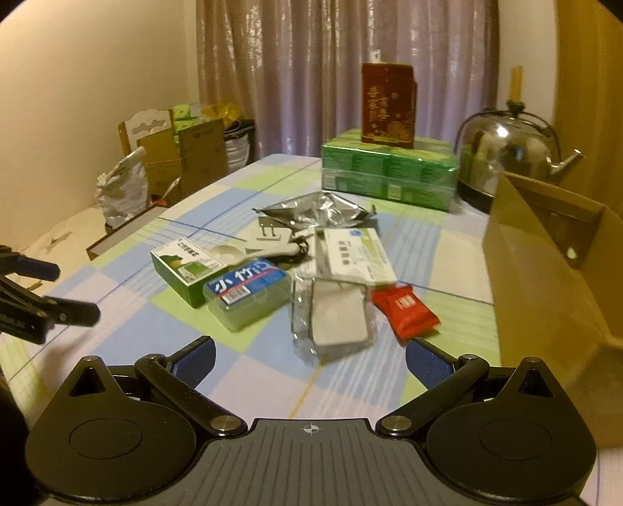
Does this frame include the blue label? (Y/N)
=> Y
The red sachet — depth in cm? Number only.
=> 27.5
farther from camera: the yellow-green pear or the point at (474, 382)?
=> not in this picture
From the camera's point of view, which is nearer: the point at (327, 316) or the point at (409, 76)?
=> point at (327, 316)
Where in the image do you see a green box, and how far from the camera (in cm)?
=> (185, 269), 31.5 centimeters
